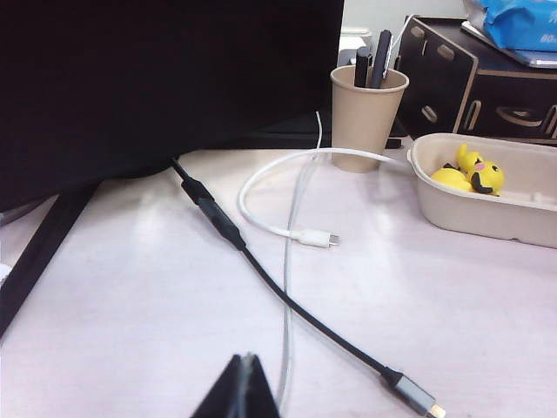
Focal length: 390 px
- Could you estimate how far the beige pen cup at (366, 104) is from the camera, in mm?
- 362 mm.
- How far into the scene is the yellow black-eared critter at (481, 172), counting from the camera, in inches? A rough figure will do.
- 13 in.
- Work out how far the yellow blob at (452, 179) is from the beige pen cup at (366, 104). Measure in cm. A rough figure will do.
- 10 cm.
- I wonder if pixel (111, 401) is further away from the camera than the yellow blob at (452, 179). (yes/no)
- No.
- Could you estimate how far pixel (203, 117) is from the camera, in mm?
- 331 mm.
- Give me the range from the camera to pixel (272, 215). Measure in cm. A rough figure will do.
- 35 cm.
